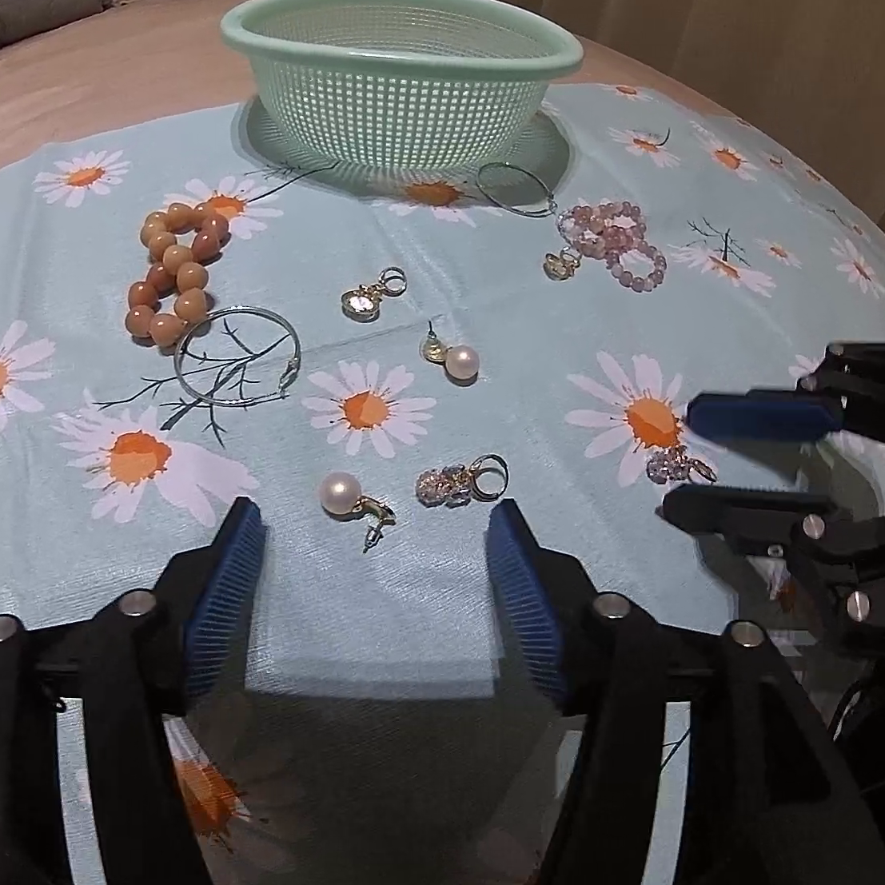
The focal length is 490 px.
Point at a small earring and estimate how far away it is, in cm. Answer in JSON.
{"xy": [460, 360], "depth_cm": 16.8}
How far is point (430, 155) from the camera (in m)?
0.229
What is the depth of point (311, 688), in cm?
10.2
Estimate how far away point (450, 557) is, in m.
0.127
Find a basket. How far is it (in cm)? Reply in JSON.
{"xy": [375, 76], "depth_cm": 17.4}
